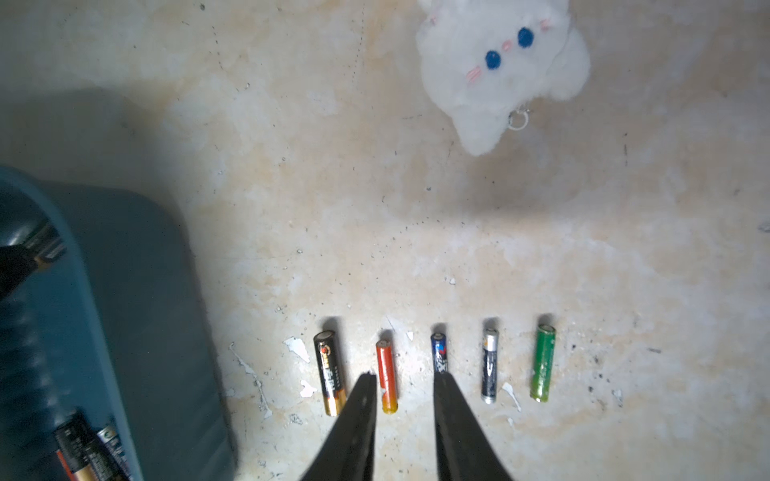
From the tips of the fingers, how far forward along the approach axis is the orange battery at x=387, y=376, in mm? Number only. 53
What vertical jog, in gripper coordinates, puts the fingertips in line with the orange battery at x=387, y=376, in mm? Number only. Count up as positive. -62
